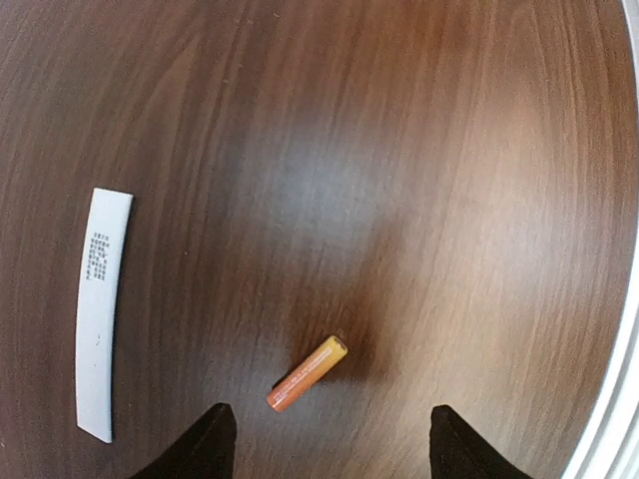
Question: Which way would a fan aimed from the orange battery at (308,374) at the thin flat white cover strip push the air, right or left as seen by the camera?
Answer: left

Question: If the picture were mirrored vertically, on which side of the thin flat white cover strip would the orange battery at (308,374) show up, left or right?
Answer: right

